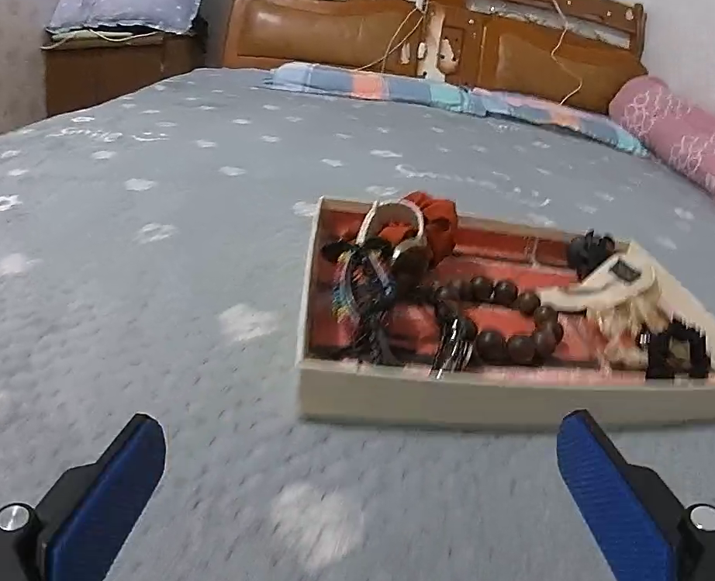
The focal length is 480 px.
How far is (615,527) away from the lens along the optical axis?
79 mm

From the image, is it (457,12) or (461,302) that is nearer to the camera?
(461,302)

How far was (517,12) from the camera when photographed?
1681 millimetres

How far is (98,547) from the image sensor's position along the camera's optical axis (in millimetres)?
71

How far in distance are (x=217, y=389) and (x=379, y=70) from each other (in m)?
1.72

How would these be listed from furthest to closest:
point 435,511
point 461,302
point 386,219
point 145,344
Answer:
point 386,219
point 461,302
point 145,344
point 435,511

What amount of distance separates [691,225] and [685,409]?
632 mm

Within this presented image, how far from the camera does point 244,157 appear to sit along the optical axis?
647 mm

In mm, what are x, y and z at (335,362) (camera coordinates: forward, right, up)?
(275, -13, -41)

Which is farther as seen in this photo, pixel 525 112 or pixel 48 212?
pixel 525 112

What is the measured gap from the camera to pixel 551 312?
0.32m

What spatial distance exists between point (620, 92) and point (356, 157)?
1452 mm

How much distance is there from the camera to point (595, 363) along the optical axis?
1.002 ft

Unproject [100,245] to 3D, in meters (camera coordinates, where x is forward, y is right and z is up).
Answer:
(0.359, -0.215, 0.037)

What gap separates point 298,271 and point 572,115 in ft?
4.76

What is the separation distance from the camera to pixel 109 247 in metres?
0.36

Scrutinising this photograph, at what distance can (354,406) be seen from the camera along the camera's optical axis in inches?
9.04

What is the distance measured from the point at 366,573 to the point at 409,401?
89 mm

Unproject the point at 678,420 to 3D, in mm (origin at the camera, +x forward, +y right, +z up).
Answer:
(250, 206, -84)

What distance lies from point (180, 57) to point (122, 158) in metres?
1.32

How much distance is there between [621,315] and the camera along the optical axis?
1.097 ft

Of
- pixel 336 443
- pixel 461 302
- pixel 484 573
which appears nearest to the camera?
pixel 484 573
